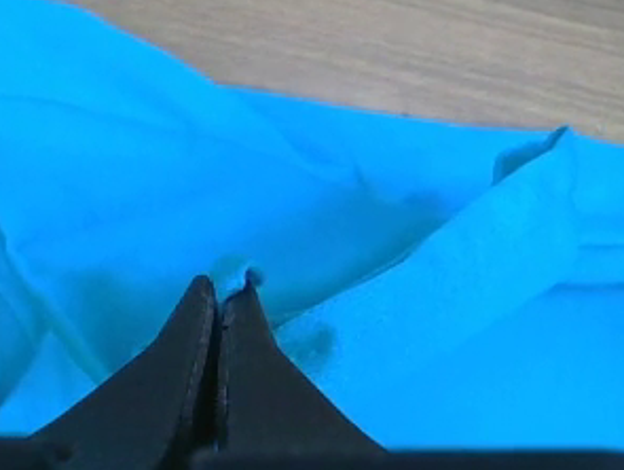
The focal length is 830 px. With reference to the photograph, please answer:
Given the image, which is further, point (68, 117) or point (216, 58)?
point (216, 58)

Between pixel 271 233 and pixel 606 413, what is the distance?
162mm

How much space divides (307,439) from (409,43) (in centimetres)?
24.8

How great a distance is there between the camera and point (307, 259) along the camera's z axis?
0.250 metres

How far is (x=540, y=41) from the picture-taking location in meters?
0.331

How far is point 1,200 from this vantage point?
0.763ft

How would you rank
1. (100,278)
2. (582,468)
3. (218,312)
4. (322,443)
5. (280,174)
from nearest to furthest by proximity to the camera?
1. (582,468)
2. (322,443)
3. (218,312)
4. (100,278)
5. (280,174)

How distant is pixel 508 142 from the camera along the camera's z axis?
0.313m

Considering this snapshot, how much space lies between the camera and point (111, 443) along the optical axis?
78 mm

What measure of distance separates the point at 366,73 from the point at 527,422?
0.142 metres

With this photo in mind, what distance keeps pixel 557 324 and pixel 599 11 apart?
0.130 m

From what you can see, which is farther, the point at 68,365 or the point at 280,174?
the point at 280,174

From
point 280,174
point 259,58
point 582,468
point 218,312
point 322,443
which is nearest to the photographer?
point 582,468

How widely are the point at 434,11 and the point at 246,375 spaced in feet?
0.799

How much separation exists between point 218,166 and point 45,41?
0.065m

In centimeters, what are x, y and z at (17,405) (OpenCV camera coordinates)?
(-8.4, 4.9, 23.4)

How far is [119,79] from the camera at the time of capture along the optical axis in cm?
25.2

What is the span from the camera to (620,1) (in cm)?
34.8

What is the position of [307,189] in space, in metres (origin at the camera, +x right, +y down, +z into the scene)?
(-0.002, -0.015, 0.266)

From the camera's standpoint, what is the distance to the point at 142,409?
8.8 centimetres

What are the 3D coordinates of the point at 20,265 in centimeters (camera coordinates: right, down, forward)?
(-8.3, 0.9, 23.0)

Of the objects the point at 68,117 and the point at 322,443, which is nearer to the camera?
the point at 322,443

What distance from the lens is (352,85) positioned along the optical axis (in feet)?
0.980
